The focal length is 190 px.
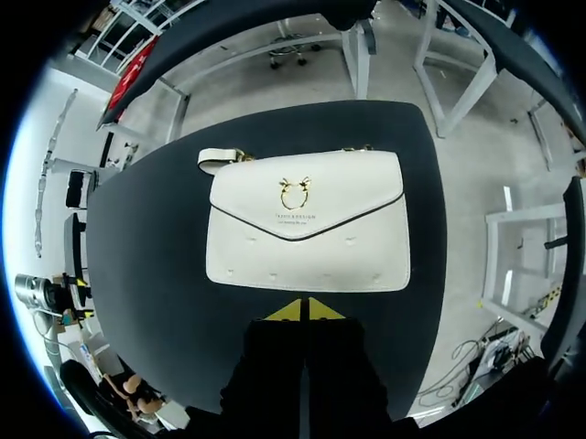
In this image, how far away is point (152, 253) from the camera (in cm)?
29.0

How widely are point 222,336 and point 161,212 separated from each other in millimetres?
242

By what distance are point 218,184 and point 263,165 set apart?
53 millimetres

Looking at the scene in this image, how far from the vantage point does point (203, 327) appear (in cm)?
25.6

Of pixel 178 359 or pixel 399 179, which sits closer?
pixel 399 179

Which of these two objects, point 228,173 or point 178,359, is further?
point 178,359

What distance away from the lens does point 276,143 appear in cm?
24.1

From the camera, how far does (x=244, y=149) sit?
25.1 cm

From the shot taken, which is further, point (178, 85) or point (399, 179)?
point (178, 85)

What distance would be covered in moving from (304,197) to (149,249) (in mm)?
339

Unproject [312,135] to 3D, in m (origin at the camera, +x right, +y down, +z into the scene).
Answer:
(0.012, -0.118, 0.231)

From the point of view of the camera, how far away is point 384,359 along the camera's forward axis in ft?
0.64

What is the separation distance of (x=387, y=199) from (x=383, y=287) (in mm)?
74

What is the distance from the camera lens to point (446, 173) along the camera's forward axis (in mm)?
835

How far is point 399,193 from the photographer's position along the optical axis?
0.482 feet

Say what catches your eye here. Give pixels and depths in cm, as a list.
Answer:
- white leather bag (308, 229): 15.7 cm

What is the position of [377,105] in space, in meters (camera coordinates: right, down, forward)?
(0.101, -0.166, 0.213)

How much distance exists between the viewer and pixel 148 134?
134.5cm
